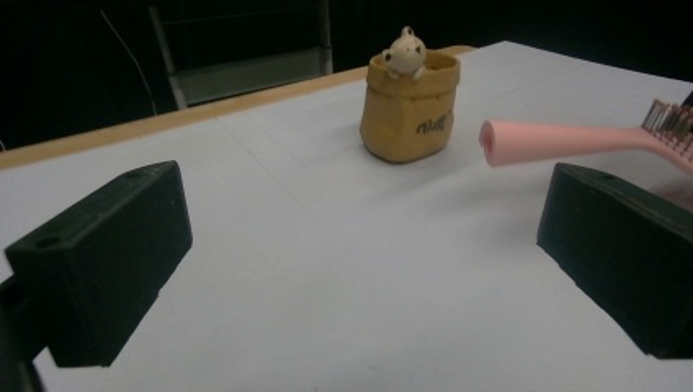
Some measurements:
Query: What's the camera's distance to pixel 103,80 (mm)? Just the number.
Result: 1333
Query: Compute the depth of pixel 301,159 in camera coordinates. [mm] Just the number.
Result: 322
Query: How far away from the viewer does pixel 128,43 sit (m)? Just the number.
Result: 1.363
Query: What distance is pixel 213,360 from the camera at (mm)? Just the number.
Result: 170
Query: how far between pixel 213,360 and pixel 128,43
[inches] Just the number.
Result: 62.2
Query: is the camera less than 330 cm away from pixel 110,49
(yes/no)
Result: Yes.
